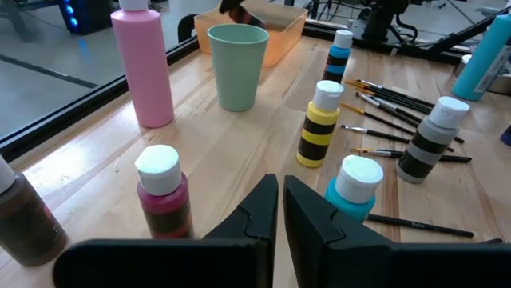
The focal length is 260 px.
To bring the brown bottle at (33, 235) horizontally closer to the yellow-and-black banded bottle at (322, 115), is moving it rightward in the image the wrong way?
Options: yes | no
-> no
In a Ken Burns effect going from the brown bottle at (33, 235) to the pink paint bottle at (136, 20), does the view drift left or right?
Options: left | right
-> right
To tow the yellow-and-black banded bottle at (322, 115) farther from the light green cup, which way should the robot drag it, left or right?
Options: left | right
-> right
If I drag the pink paint bottle at (136, 20) straight away from the light green cup, which way does it move in the image, right or left?
Options: right | left
-> left
If this were one lens of a stereo pair, which would show the smaller disparity between left and right images: the light green cup or the brown bottle at (33, 235)?
Options: the light green cup | the brown bottle
-> the light green cup
